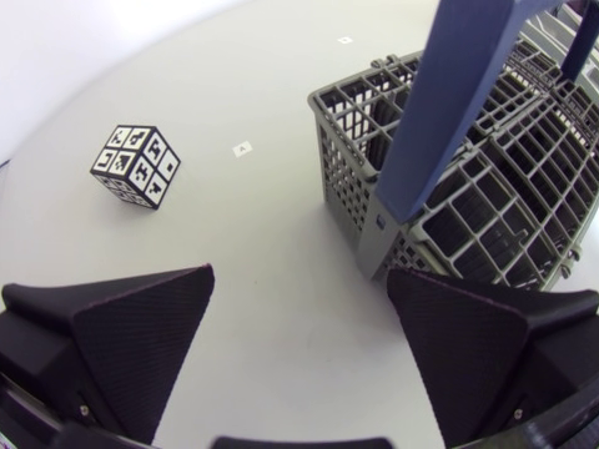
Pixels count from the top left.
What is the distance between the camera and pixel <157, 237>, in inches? 9.8 in.
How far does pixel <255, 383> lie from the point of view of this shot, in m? 0.192 m.
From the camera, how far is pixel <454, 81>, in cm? 5.9 cm.
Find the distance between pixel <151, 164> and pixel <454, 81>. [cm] 25.5 cm.
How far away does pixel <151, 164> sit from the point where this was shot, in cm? 23.8 cm.
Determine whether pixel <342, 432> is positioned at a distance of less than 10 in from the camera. Yes.
